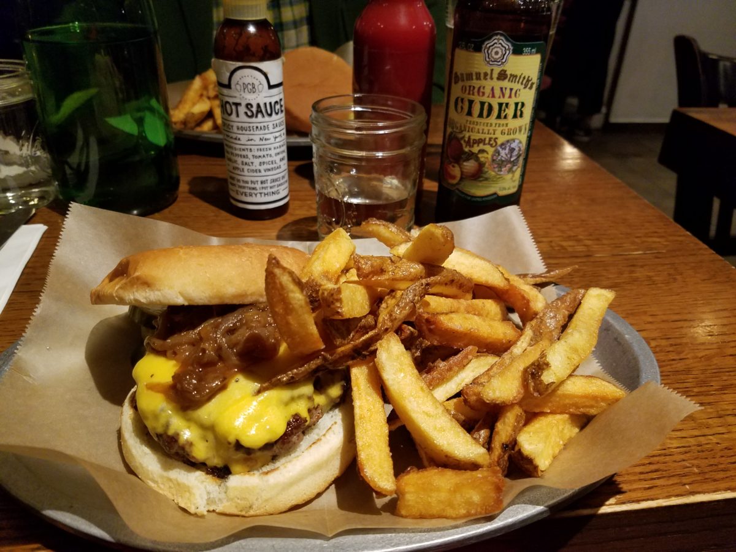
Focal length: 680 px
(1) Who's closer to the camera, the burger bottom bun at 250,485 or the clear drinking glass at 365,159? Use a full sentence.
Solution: Of the burger bottom bun at 250,485 and the clear drinking glass at 365,159, the lower depth value goes to the burger bottom bun.
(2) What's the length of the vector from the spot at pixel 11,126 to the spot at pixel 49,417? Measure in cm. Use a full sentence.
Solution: The vector from the spot at pixel 11,126 to the spot at pixel 49,417 has a length of 27.3 centimeters.
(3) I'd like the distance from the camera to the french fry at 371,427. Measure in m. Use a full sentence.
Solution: The range from the camera to the french fry at 371,427 is 0.304 meters.
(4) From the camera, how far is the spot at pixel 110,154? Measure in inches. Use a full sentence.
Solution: Along the camera's viewing axis, the spot at pixel 110,154 is 20.3 inches out.
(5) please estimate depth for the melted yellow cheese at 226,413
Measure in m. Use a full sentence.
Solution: Seen from the camera, the melted yellow cheese at 226,413 lies at a depth of 0.302 meters.
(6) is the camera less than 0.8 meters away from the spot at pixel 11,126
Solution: yes
